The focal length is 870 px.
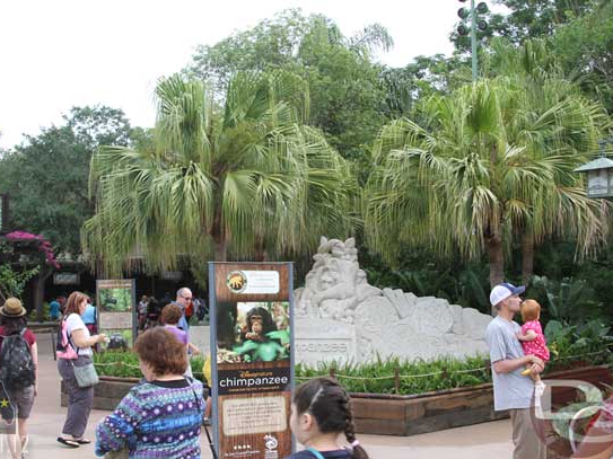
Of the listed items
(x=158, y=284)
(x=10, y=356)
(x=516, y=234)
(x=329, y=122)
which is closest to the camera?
(x=10, y=356)

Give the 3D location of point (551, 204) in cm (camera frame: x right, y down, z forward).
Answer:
(355, -36, 1264)

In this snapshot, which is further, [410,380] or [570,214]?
[570,214]

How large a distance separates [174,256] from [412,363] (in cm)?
463

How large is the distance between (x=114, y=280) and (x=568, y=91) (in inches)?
342

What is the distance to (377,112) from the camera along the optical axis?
77.2ft

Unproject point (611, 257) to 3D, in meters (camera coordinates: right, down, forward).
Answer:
(6.13, 0.57, 17.54)

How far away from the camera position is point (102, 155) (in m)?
14.3

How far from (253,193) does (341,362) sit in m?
2.97

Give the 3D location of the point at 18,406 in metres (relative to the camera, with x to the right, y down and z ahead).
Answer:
(-2.68, 1.65, 8.02)

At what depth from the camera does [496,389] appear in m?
6.38

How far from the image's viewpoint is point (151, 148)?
46.5 feet

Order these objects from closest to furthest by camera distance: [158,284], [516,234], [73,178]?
1. [516,234]
2. [73,178]
3. [158,284]

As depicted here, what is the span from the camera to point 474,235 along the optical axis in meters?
12.1

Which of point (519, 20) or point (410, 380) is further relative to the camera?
point (519, 20)

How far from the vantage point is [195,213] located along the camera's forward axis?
1294cm

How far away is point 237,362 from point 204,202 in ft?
19.8

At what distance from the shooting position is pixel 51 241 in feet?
103

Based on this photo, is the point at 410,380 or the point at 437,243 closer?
the point at 410,380

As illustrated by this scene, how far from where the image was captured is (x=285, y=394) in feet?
24.8

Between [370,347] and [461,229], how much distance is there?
6.88 feet

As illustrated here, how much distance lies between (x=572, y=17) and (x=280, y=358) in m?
17.2

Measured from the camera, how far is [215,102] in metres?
15.1
